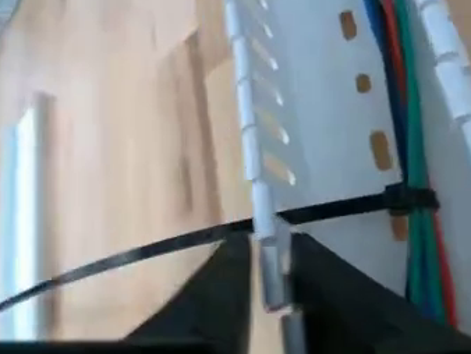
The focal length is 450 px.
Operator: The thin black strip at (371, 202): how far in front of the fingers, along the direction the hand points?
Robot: 0.9 in forward.
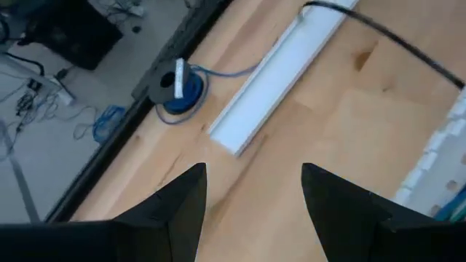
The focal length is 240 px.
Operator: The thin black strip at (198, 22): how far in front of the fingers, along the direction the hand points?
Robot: 12.2 in forward.
